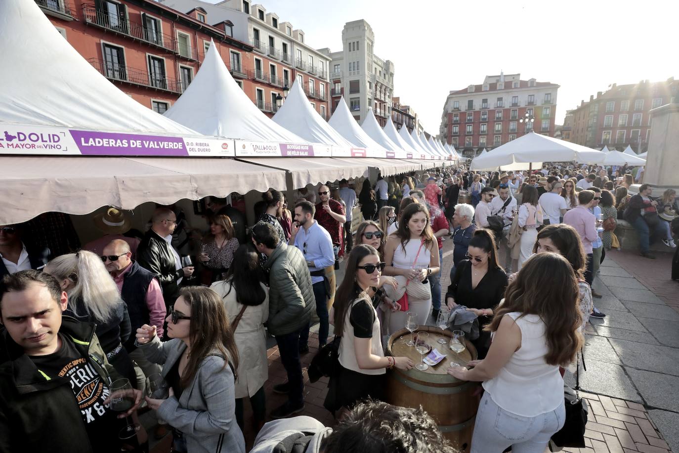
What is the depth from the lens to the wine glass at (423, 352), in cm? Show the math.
Opposite edges: (419, 334), (419, 370)
Actual span across the line of sight ≈ 26.7 cm
Span in pixels = 370 - 334 = 36 px
Focal length ≈ 310 px
Distance from the camera = focal length × actual span / span in pixels = 310 × 26.7 / 36 = 229.9 cm
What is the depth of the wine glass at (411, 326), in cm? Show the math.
Opposite edges: (410, 312), (411, 346)
Actual span across the line of sight ≈ 26.1 cm
Span in pixels = √((411 - 410)² + (346 - 312)²) = 34 px
Distance from the camera = focal length × actual span / span in pixels = 310 × 26.1 / 34 = 238.0 cm
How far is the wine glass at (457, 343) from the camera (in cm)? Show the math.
Opposite edges: (457, 330), (457, 353)
Actual span across the line of sight ≈ 17.7 cm
Span in pixels = 353 - 330 = 23 px
Distance from the camera = focal length × actual span / span in pixels = 310 × 17.7 / 23 = 238.6 cm
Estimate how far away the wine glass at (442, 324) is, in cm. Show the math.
Opposite edges: (442, 310), (440, 343)
Actual span across the line of sight ≈ 27.3 cm
Span in pixels = √((442 - 440)² + (343 - 310)²) = 33 px
Distance from the camera = focal length × actual span / span in pixels = 310 × 27.3 / 33 = 256.5 cm
